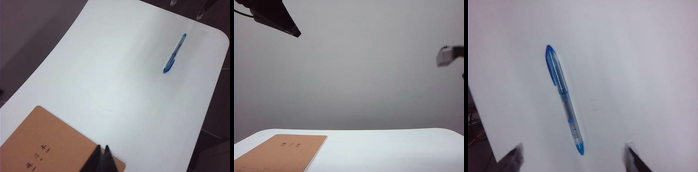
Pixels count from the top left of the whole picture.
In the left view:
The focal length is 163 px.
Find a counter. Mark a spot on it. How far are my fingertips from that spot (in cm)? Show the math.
Where the fingertips would meet: at (102, 151), depth ≈ 9.5 cm
Counter: at (118, 90), depth ≈ 41.7 cm
Ahead = object depth - fingertip depth = 41.7 - 9.5 = 32.2 cm
Right of the fingertips ≈ 1.1 cm
Down from the fingertips ≈ -2.8 cm
Distance = √(ahead² + right² + down²) = √(32.2² + 1.1² + (-2.8)²) = 32.3 cm
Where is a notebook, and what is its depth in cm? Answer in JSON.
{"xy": [54, 141], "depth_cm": 36.4}
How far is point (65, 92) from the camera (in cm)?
41.8
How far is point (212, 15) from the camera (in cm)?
137.5
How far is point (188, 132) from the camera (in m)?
0.371
